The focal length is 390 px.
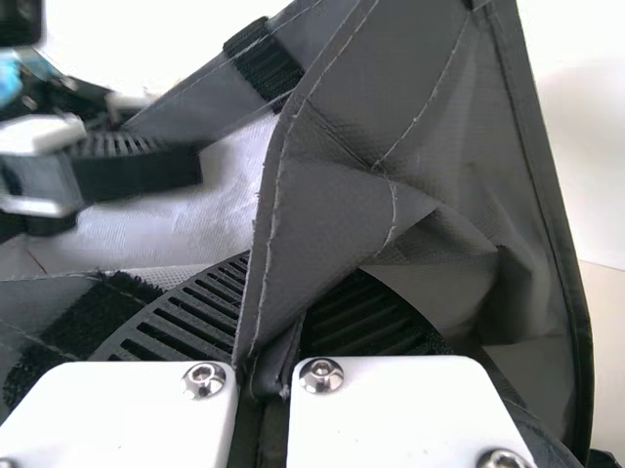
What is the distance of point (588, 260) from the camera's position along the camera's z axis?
34.5cm

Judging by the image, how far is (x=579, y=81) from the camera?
323 mm

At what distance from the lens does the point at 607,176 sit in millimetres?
304

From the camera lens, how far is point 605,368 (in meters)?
0.291

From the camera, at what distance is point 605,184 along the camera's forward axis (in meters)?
0.305

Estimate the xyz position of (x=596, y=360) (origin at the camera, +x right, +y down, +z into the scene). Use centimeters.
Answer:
(22.3, 10.0, 29.9)

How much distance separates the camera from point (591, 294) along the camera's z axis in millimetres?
331

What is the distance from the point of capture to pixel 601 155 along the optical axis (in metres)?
0.307

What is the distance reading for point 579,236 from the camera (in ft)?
1.080

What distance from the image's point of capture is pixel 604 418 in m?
0.274
